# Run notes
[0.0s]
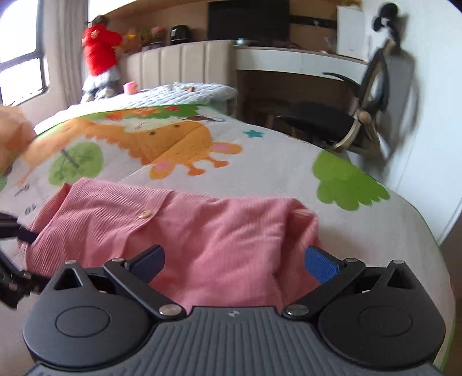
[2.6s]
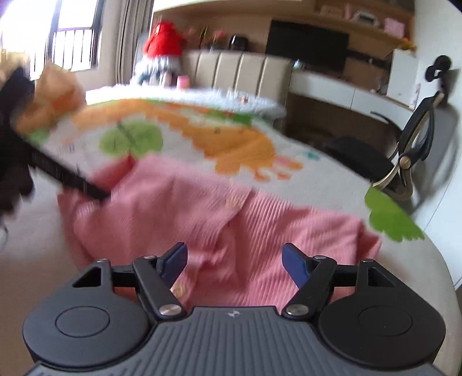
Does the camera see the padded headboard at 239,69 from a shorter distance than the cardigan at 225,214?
No.
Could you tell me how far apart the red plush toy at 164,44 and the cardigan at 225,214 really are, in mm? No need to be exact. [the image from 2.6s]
1900 mm.
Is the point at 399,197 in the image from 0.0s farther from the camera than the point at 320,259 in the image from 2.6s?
Yes.
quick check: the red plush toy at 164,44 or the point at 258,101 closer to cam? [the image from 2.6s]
The point at 258,101.
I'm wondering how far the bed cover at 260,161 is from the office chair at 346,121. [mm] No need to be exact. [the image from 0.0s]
809 mm.
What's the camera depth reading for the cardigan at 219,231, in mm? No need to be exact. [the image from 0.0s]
186 mm.
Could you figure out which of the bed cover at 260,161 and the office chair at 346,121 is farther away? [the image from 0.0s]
The office chair.
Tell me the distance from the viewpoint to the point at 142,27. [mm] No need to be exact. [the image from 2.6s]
1897 mm.
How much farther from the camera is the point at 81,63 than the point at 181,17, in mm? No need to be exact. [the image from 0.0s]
324 mm.
